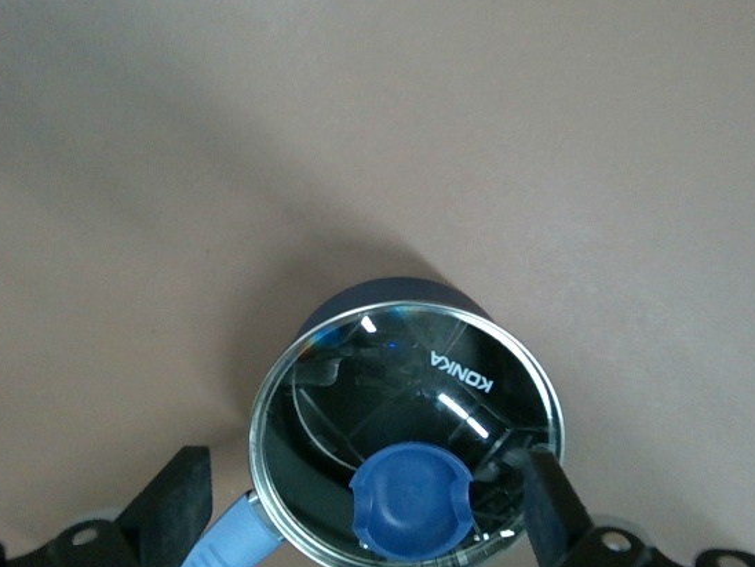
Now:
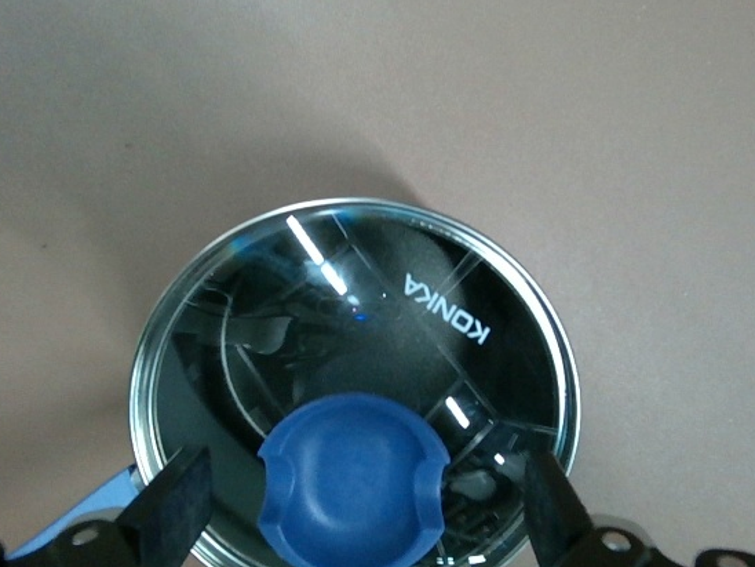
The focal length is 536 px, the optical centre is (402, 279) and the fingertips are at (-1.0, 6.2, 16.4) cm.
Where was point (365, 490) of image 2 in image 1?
[419, 501]
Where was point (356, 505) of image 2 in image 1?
[414, 511]
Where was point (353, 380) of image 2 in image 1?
[402, 424]
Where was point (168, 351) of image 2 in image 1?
[269, 414]
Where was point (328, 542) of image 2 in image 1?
[398, 536]
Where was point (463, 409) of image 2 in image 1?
[482, 423]
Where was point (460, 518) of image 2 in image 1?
[490, 504]
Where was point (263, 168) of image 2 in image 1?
[310, 257]
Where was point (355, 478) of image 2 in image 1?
[412, 494]
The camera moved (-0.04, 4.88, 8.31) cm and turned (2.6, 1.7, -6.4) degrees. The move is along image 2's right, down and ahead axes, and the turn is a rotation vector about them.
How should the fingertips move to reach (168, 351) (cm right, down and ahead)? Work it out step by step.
Same point in image 1: (269, 414)
Lens distortion: small
Corrected for the turn = (269, 414) rotated by (-2.6, -1.7, 6.4) degrees = (234, 424)
Parallax in y = 424 - 351 = 73 px
Pixels from centre = 424 - 279 = 145 px
Depth = (focal length × move down - pixels from centre × move ahead) / parallax = (536 × 4.88 - 145 × 8.31) / 73 = (2615.68 - 1204.95) / 73 = 1410.73 / 73 = 19.3 cm
Right of the camera = (x - centre x) × depth / focal length = (168 - 402) × 19.3 / 536 = -8.4 cm
Down from the camera = (y - centre y) × depth / focal length = (351 - 279) × 19.3 / 536 = 2.6 cm
Offset = (right, down, depth) - fingertips = (-8.4, 2.6, 19.3) - (-1.0, 6.2, 16.4) = (-7.4, -3.6, 2.9) cm
Would closing now pinch that exact spot? no
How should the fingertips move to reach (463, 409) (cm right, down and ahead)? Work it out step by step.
Same point in image 1: (482, 423)
Lens distortion: small
Corrected for the turn = (482, 423) rotated by (-2.6, -1.7, 6.4) degrees = (449, 456)
Parallax in y = 456 - 409 = 47 px
Pixels from centre = 456 - 279 = 177 px
Depth = (focal length × move down - pixels from centre × move ahead) / parallax = (536 × 4.88 - 177 × 8.31) / 47 = (2615.68 - 1470.87) / 47 = 1144.81 / 47 = 24.4 cm
Right of the camera = (x - centre x) × depth / focal length = (463 - 402) × 24.4 / 536 = 2.8 cm
Down from the camera = (y - centre y) × depth / focal length = (409 - 279) × 24.4 / 536 = 5.9 cm
Offset = (right, down, depth) - fingertips = (2.8, 5.9, 24.4) - (-1.0, 6.2, 16.4) = (3.8, -0.3, 8.0) cm
Would closing now pinch that exact spot? no
